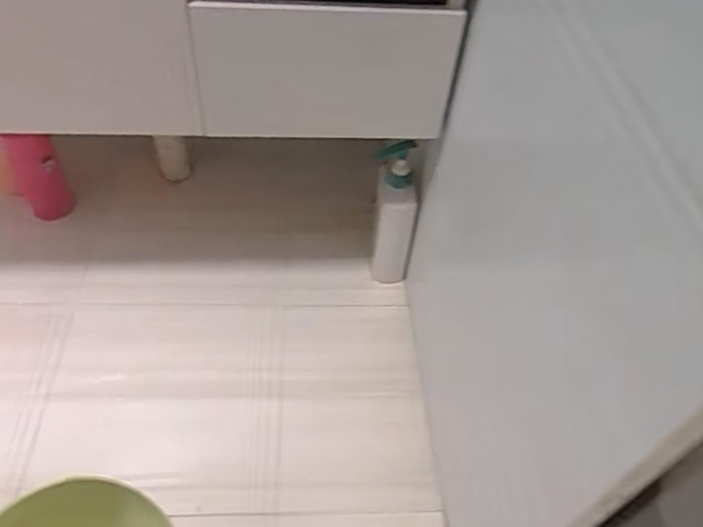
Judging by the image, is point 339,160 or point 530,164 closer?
point 530,164

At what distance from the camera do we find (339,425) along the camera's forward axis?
817mm

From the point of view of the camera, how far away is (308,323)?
0.910m

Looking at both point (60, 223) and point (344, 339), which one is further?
point (60, 223)

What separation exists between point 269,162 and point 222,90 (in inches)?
16.39

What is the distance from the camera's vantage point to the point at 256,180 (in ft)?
3.484

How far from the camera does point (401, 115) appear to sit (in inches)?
26.54

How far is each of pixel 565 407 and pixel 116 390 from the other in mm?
579

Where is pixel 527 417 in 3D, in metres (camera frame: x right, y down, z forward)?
(0.221, 0.193, 0.770)

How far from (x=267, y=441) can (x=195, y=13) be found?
515 millimetres

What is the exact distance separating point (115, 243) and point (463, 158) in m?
0.579

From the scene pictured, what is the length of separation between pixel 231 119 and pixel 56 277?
1.471 feet

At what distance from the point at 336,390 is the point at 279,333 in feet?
0.405

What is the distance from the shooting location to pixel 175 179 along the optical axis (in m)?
1.063

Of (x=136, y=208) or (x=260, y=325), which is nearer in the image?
(x=260, y=325)

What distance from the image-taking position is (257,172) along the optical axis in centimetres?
106.0

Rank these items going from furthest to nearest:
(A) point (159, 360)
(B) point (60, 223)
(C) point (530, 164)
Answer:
1. (B) point (60, 223)
2. (A) point (159, 360)
3. (C) point (530, 164)

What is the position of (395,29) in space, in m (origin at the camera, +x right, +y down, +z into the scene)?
(0.044, -0.233, 0.611)

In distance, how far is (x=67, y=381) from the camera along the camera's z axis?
817 mm

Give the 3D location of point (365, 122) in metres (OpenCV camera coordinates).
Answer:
(0.015, -0.156, 0.680)

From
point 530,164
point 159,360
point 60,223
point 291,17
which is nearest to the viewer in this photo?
point 291,17

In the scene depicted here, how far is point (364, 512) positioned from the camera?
0.736 m

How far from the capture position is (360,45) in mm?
623
